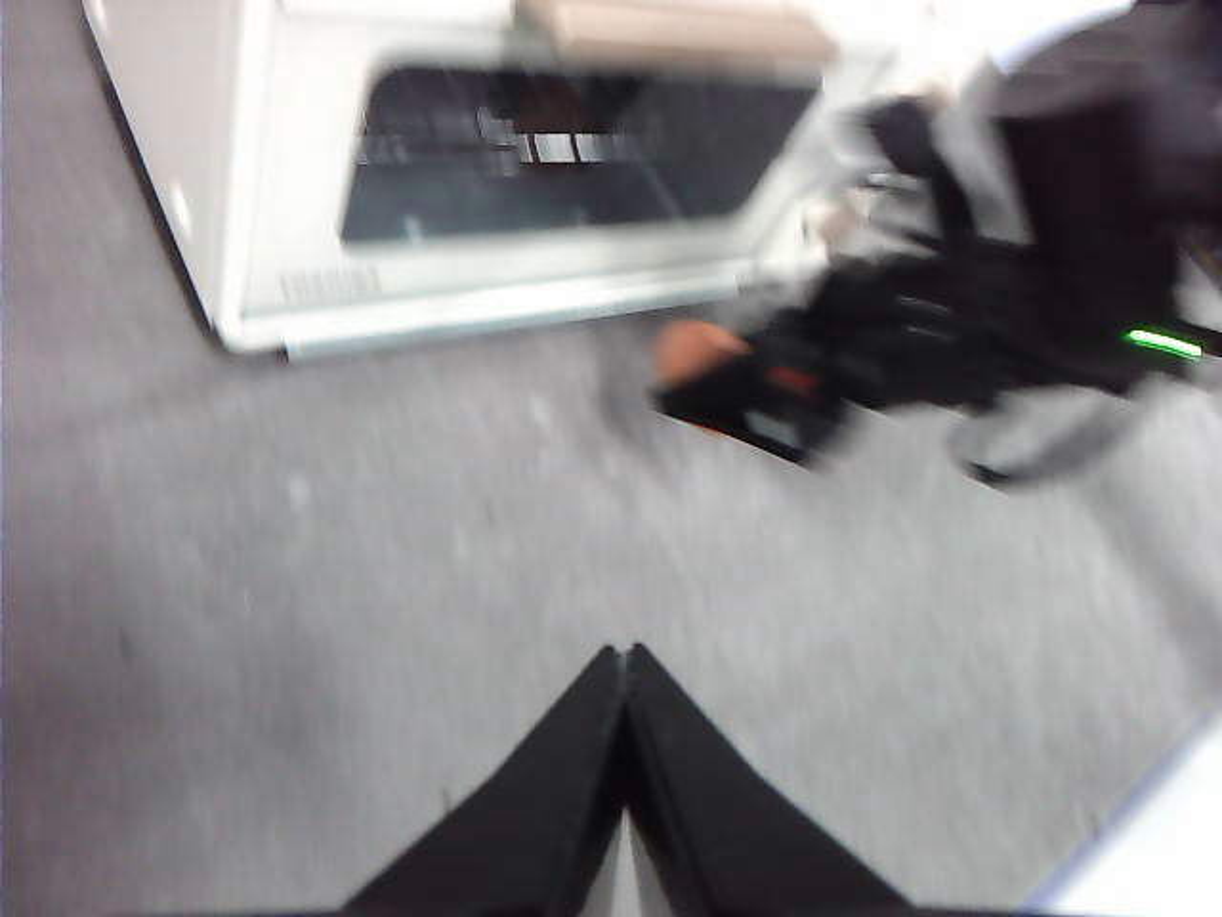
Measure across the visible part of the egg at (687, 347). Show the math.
True size ≈ 3.8 cm
Edges: (654, 365), (725, 328)
Apparent size = sqrt((725 - 654)^2 + (365 - 328)^2) = 80 px
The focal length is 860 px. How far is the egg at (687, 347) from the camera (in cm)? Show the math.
Depth = focal length * true size / apparent size = 860 * 3.8 / 80 = 40.9 cm
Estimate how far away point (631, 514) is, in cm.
42.4
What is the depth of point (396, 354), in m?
0.42
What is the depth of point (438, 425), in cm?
40.6
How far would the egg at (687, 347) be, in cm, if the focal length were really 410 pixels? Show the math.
Depth = focal length * true size / apparent size = 410 * 3.8 / 80 = 19.5 cm
